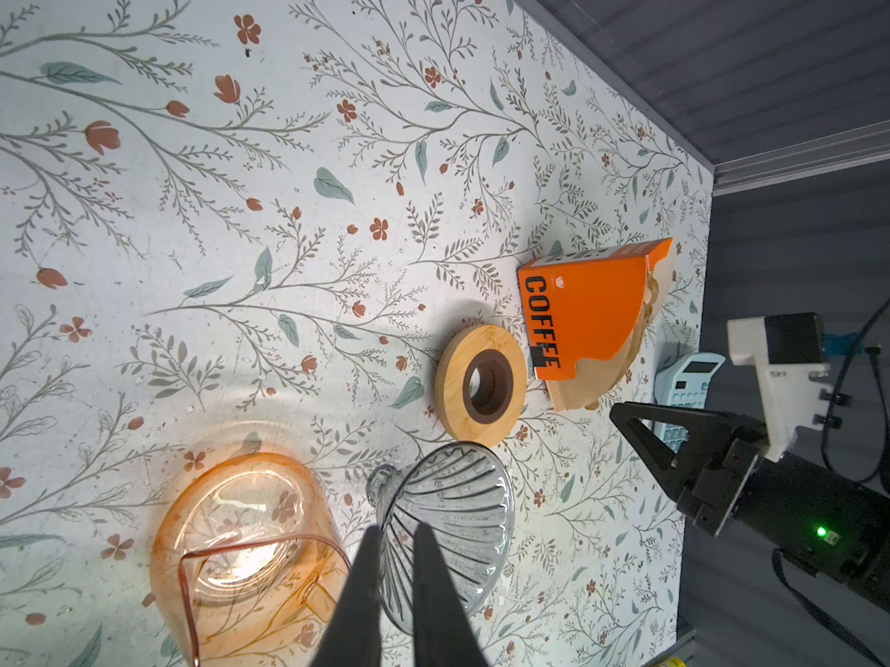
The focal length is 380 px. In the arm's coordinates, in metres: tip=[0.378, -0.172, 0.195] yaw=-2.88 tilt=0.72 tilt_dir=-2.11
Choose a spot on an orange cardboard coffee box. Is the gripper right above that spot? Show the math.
Orange cardboard coffee box: at (590, 295)
Going straight down, the gripper lands at: (241, 416)
Offset right in the image: about 0.266 m
Offset up in the image: about 0.081 m
Image right, in the arm's axes = (cos(yaw), sin(yaw)) = (cos(-2.88), sin(-2.88)) = (-0.966, -0.259)
Image up, in the arm's axes = (-sin(yaw), cos(yaw)) = (0.259, -0.966)
Move = offset right * image right + offset up * image up = 0.266 * (-0.966, -0.259) + 0.081 * (0.259, -0.966) = (-0.236, -0.147) m
New position = tip + move = (0.378, -0.172) + (-0.236, -0.147) = (0.142, -0.319) m
Length of the move = sqrt((-0.236)^2 + (-0.147)^2) = 0.278 m
Lined up (within 0.02 m)? 0.278 >= 0.02, so no
